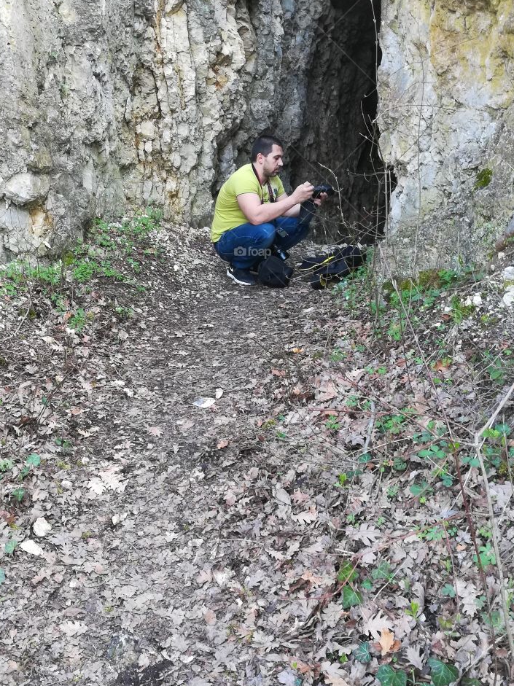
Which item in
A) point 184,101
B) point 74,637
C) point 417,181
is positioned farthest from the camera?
point 184,101

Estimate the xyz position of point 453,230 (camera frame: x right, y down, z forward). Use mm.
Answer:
(1686, -961, 5056)

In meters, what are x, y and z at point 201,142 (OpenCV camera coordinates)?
(-0.86, -3.08, 8.96)

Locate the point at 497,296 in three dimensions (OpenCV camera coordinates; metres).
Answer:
(1.66, -0.32, 4.07)

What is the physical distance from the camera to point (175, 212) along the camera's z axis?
861 cm

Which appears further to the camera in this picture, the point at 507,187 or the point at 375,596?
the point at 507,187

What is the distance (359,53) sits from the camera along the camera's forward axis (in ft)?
40.2

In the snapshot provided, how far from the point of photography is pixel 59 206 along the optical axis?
20.3ft

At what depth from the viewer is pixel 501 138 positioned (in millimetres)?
4898

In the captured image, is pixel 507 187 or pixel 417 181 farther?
pixel 417 181

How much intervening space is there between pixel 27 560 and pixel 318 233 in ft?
30.4

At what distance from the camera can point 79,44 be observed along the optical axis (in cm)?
663

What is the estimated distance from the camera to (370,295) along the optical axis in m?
5.43

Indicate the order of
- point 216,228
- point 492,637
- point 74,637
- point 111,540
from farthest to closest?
1. point 216,228
2. point 111,540
3. point 74,637
4. point 492,637

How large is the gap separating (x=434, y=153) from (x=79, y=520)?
449 centimetres

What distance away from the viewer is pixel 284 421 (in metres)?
4.12

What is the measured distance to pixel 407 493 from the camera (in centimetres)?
316

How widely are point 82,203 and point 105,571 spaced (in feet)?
15.0

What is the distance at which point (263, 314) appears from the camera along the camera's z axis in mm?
6322

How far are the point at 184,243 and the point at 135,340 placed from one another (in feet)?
8.94

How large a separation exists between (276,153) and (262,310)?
6.12ft

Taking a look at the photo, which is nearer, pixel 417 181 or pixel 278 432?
pixel 278 432

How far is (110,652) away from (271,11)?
9.98 meters
